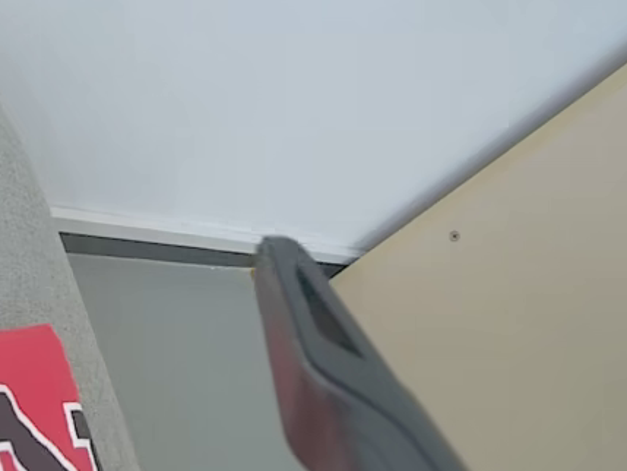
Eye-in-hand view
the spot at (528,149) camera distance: 37 in
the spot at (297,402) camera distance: 4 in
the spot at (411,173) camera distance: 36 in
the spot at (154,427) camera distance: 27 in
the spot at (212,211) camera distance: 31 in
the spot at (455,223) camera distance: 39 in
